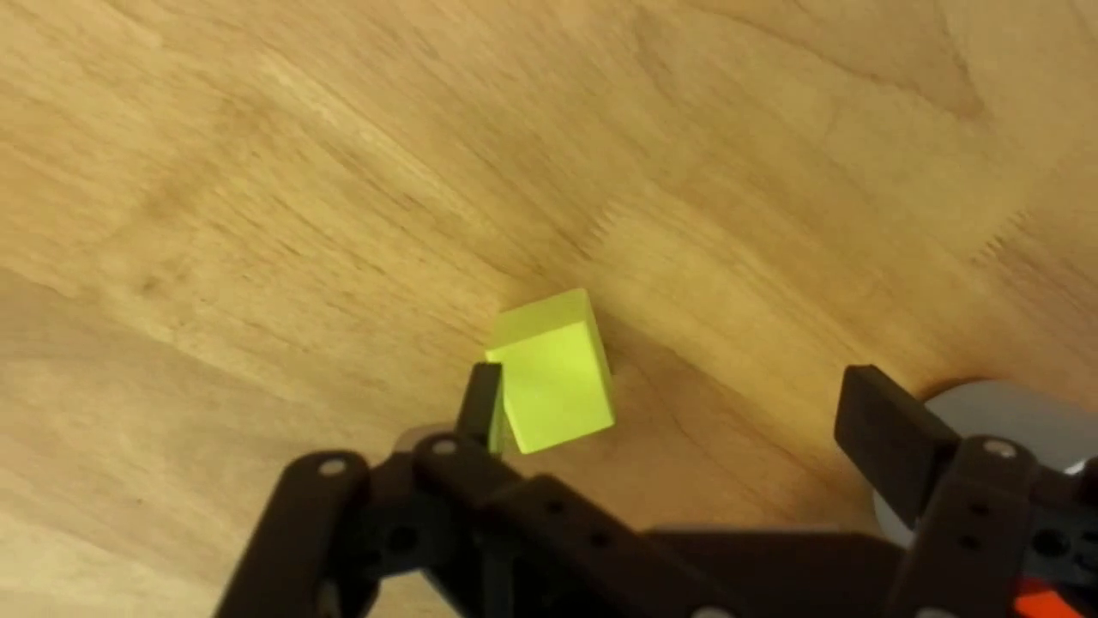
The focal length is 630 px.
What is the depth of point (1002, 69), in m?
0.189
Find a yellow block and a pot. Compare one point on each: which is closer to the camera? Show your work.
Yellow block: at (558, 378), depth ≈ 16.9 cm
Pot: at (1004, 412), depth ≈ 20.4 cm
Depths: 16.9 < 20.4
Answer: yellow block
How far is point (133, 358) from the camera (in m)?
0.182
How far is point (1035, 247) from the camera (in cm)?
21.1
